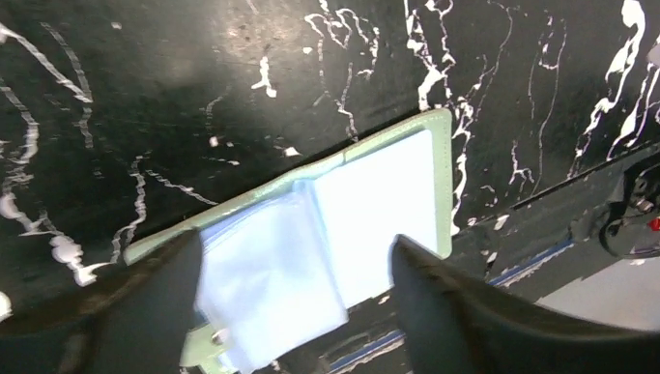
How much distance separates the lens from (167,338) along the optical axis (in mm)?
109

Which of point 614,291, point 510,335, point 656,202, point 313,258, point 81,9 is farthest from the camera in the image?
point 614,291

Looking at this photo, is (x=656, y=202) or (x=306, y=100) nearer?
(x=306, y=100)

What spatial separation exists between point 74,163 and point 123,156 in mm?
16

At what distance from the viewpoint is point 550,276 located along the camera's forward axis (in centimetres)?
36.0

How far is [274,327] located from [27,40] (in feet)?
0.530

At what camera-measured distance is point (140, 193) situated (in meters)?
0.157

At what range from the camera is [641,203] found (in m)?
0.354

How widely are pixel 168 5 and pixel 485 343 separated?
0.130m

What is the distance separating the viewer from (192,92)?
14.8cm

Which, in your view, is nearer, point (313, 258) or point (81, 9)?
point (81, 9)

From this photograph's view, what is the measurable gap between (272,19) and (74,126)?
7.8 centimetres

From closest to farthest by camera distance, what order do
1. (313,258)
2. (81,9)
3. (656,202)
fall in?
(81,9)
(313,258)
(656,202)

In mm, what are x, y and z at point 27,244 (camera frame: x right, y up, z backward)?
(-112, -21, -146)

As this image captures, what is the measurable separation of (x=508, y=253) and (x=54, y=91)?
0.976 feet

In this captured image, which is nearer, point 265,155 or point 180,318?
point 180,318

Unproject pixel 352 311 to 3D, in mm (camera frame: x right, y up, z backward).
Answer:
(14, -78, -263)

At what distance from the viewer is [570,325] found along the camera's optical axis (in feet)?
0.233

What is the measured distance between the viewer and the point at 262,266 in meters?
0.190

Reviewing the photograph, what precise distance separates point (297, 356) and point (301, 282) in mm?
79

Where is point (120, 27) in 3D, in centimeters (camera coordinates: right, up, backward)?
(-6.7, 5.1, -12.8)

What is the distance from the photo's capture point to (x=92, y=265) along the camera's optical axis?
0.531 feet

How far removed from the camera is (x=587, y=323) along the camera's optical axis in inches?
2.92
